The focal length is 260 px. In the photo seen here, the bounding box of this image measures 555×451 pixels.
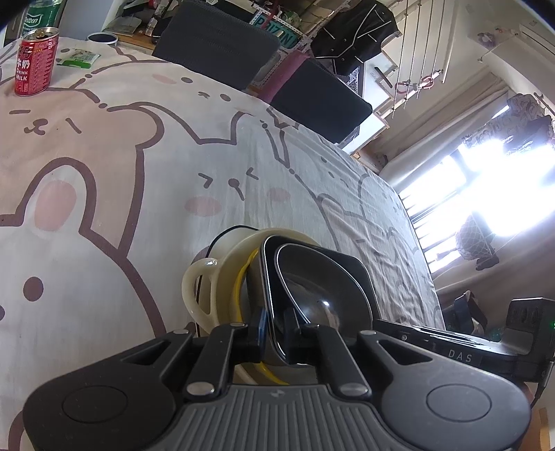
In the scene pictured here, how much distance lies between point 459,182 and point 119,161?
3.112m

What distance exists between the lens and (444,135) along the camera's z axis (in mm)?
2242

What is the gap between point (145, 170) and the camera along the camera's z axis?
269 mm

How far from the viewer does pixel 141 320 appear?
199mm

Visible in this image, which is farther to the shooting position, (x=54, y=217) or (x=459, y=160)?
(x=459, y=160)

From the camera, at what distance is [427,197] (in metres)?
2.680

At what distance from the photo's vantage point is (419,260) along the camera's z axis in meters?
0.684

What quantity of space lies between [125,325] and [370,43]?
2.195 metres

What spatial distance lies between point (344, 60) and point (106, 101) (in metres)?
1.937

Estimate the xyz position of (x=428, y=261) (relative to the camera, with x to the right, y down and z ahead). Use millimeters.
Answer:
(1610, 86, 2408)

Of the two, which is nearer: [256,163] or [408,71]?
[256,163]

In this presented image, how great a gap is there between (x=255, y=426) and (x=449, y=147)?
126.13 inches

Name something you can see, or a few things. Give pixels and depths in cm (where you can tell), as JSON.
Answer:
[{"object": "cream handled bowl", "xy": [205, 288], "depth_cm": 19.4}, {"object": "green packet", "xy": [78, 57]}, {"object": "small steel bowl", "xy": [322, 295], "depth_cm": 22.6}, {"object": "red milk can", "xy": [35, 62]}, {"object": "yellow-rimmed bowl", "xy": [239, 291], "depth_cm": 20.1}, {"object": "green-labelled bottle", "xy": [41, 15]}]

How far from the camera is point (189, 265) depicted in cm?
25.4

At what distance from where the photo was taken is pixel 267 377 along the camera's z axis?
0.529 feet

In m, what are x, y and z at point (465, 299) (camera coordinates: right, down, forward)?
(1.448, 0.352, 1.580)

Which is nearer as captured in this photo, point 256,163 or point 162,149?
point 162,149

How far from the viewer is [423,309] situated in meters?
0.559
